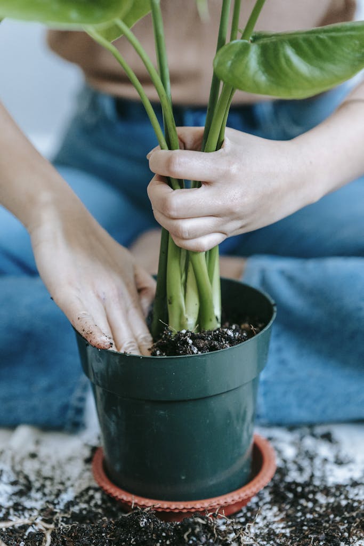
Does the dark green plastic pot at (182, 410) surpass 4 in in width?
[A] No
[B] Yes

[B]

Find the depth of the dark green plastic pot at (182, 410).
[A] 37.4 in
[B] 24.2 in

[B]

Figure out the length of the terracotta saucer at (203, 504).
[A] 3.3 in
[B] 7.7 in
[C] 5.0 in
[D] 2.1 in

[C]

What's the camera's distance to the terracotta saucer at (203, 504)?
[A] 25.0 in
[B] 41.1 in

[A]

